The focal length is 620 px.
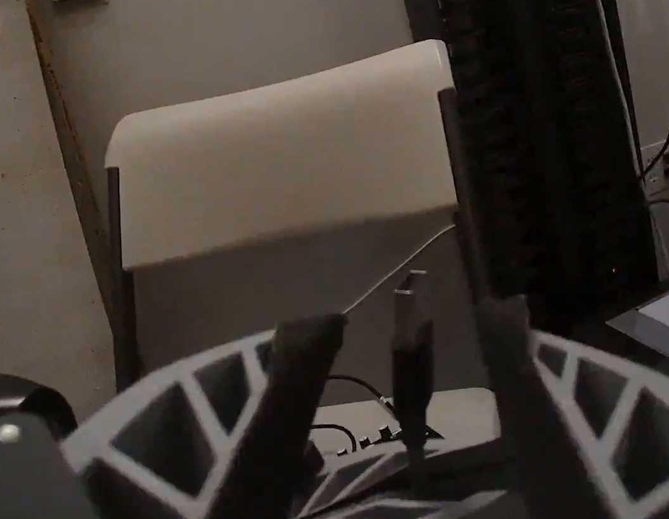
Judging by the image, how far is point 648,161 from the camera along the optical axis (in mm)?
1192

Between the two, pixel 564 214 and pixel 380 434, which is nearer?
pixel 380 434

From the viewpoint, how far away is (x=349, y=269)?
113.9 centimetres

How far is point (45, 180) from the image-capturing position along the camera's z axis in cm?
85.1

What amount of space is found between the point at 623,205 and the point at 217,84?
0.777m

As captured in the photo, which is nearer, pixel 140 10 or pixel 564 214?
pixel 140 10

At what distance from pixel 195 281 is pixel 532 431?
1.006 meters

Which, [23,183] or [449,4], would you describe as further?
[449,4]

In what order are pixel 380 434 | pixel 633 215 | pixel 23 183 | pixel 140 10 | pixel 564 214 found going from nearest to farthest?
pixel 380 434 < pixel 23 183 < pixel 140 10 < pixel 564 214 < pixel 633 215

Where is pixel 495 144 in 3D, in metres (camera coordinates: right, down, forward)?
(0.276, -0.195, 1.025)

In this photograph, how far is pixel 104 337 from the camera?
89.1cm

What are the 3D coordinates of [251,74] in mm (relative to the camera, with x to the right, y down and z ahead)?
(-143, -304, 1004)

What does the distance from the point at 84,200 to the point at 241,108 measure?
0.884ft

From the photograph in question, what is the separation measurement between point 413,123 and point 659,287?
68.7cm

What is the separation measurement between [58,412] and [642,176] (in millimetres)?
1243

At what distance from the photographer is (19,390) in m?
0.154

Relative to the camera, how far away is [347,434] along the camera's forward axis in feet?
2.435

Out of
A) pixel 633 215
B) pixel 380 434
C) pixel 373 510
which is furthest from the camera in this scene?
pixel 633 215

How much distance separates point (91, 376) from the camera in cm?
89.5

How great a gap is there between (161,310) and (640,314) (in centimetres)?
80.9

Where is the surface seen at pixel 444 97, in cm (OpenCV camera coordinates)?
(12.7, -19.0, 70.2)

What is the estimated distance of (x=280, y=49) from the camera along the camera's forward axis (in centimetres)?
100.5

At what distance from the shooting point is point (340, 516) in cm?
15.5
